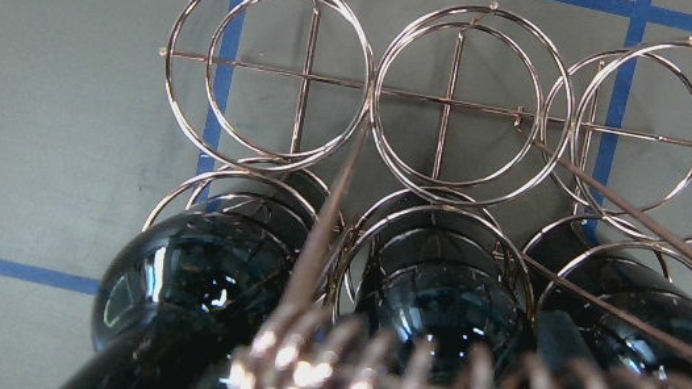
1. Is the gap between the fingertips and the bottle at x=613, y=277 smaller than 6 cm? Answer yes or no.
no
